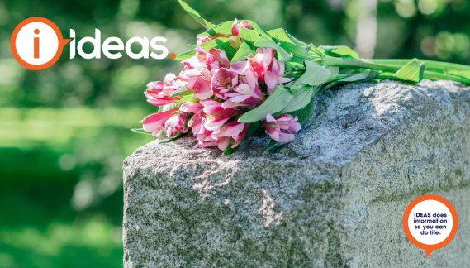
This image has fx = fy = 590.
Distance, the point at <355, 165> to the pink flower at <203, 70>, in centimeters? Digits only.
16.0
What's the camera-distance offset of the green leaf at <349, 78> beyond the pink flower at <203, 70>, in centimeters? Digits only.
9.1
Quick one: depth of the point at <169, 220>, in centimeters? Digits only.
56.1
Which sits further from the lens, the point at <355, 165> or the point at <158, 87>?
point at <158, 87>
